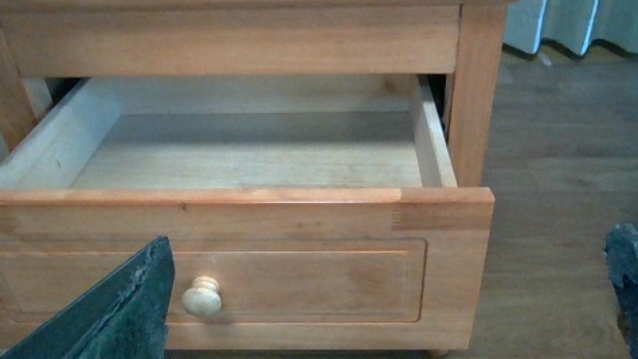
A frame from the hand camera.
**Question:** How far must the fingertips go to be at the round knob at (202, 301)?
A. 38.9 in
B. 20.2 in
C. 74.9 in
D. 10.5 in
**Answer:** D.

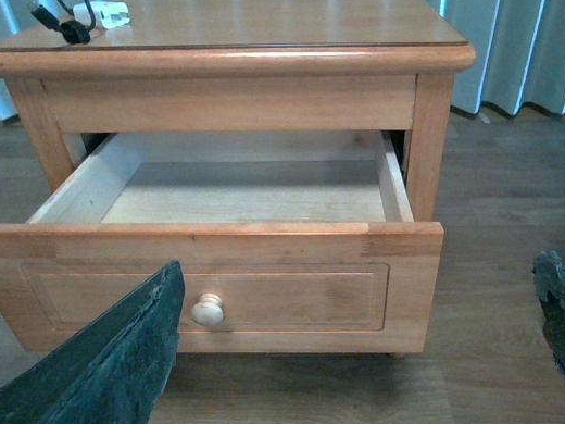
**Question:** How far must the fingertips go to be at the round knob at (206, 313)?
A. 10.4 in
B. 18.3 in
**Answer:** A.

